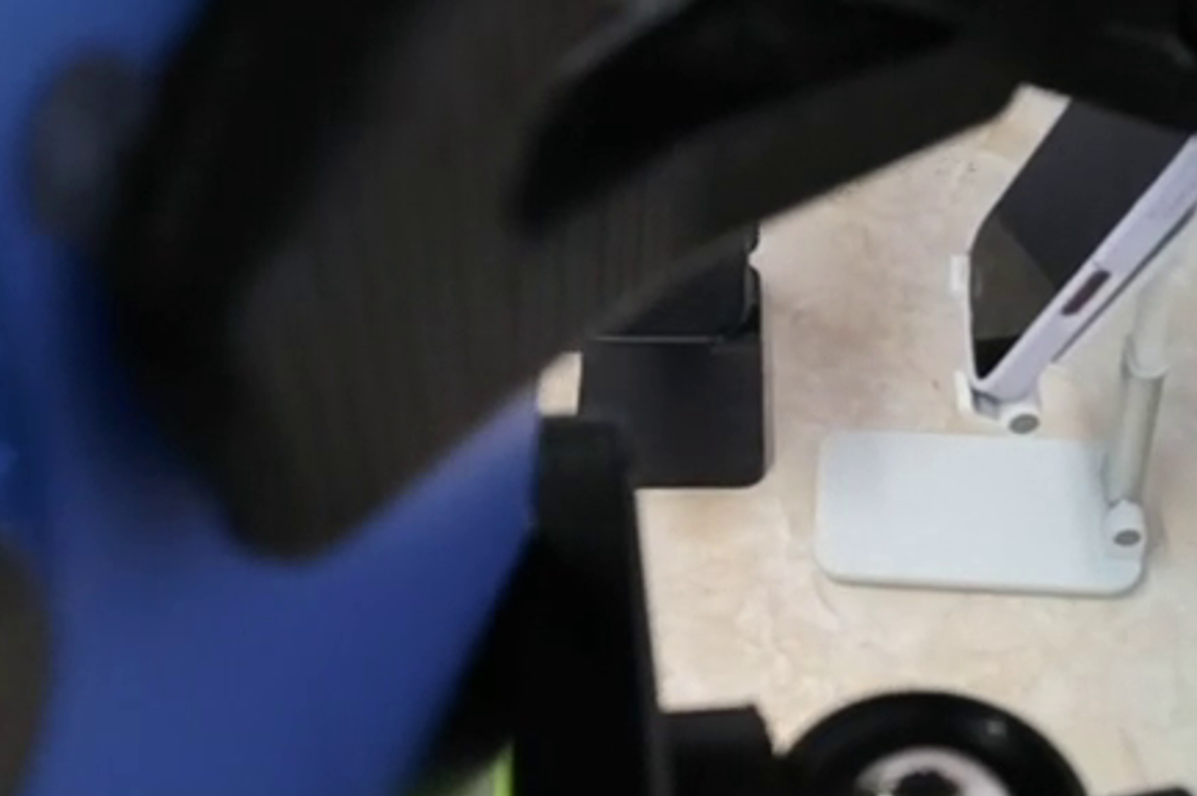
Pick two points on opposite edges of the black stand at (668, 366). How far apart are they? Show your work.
Physical size: about 7.0 cm
Endpoints: (582, 371), (764, 361)
Size in the image = sqrt((764 - 582)^2 + (371 - 361)^2) = 182 px
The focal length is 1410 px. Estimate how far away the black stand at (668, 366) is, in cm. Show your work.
Distance from the camera = focal length * physical size / size in the image = 1410 * 7.0 / 182 = 54.2 cm
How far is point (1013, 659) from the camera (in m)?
0.440
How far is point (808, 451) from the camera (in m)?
0.508
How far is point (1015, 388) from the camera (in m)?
0.385
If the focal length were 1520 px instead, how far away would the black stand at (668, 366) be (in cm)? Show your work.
Distance from the camera = focal length * physical size / size in the image = 1520 * 7.0 / 182 = 58.5 cm
